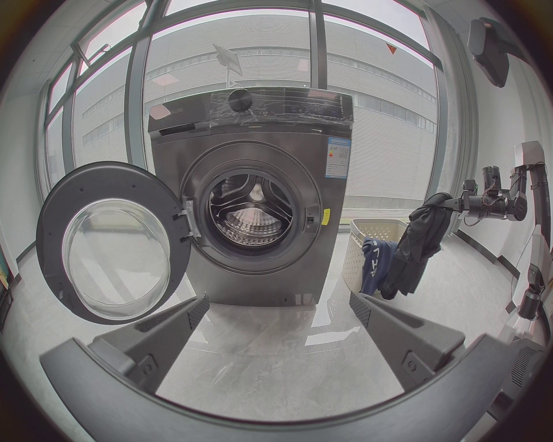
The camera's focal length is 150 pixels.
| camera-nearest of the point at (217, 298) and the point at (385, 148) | point at (217, 298) |
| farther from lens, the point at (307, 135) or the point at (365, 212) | point at (365, 212) |
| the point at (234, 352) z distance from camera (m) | 0.457 |
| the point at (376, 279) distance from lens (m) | 0.543 |
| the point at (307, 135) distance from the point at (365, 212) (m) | 1.281 |
